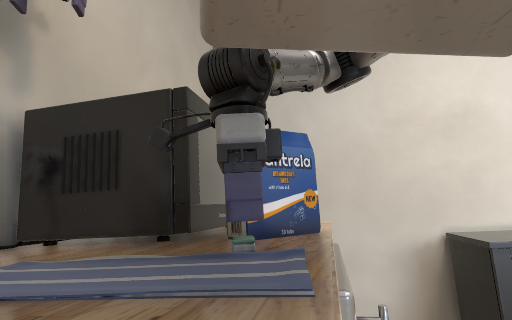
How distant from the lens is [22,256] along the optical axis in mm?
426

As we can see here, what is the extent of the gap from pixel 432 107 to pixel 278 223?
1.47 meters

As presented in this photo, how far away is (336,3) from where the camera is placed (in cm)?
20.3

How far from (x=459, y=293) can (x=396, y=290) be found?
0.26m

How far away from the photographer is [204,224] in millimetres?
561

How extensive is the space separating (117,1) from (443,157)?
158.1 centimetres

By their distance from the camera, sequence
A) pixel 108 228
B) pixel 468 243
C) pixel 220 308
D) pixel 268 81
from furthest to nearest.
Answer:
1. pixel 468 243
2. pixel 108 228
3. pixel 268 81
4. pixel 220 308

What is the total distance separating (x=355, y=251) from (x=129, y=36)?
4.595 ft

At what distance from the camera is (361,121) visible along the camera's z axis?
166.9cm

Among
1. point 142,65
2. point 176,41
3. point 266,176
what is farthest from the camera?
point 176,41

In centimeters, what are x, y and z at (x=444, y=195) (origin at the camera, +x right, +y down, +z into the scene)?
(93.1, 17.5, 152.5)

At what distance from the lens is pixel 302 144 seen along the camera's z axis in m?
0.54

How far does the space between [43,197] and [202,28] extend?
1.722 ft

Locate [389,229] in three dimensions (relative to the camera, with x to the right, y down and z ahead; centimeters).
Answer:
(67.4, 35.1, 156.0)

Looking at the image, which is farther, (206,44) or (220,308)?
(206,44)

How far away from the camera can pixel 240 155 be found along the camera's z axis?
12.76 inches

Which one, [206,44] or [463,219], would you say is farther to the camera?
[206,44]

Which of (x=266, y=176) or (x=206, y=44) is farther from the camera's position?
(x=206, y=44)

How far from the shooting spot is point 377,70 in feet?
5.54

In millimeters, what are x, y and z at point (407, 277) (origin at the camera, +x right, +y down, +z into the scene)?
(740, 574, 1510)

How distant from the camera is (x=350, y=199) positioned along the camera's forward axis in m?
1.62

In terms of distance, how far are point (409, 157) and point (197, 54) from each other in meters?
1.24

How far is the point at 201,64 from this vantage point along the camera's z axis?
37.7cm
